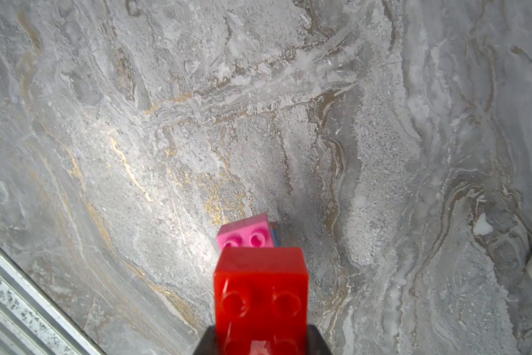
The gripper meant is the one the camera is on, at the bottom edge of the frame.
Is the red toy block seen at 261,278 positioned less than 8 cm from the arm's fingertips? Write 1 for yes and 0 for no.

1

